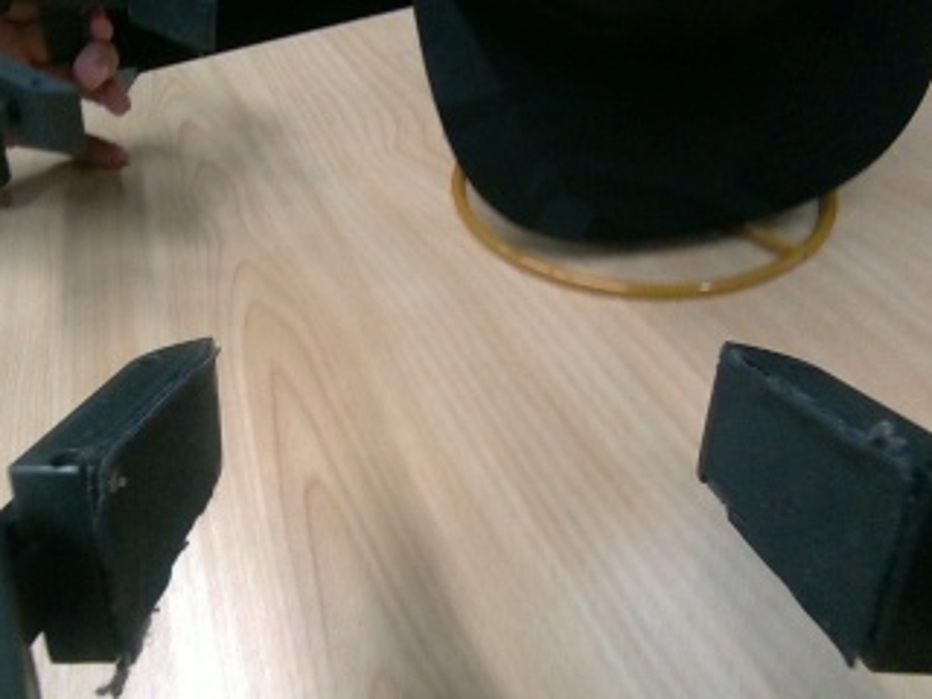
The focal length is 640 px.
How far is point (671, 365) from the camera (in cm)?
20.8
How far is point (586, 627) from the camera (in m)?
0.154
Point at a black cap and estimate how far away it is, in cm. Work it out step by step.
Pixel: (682, 100)
Opposite edges: (441, 120), (907, 120)
Size in the image = 907 - 441 = 466 px
Actual size ≈ 16.6 cm
Distance = focal length * actual size / size in the image = 640 * 16.6 / 466 = 22.8 cm
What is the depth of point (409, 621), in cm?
15.9
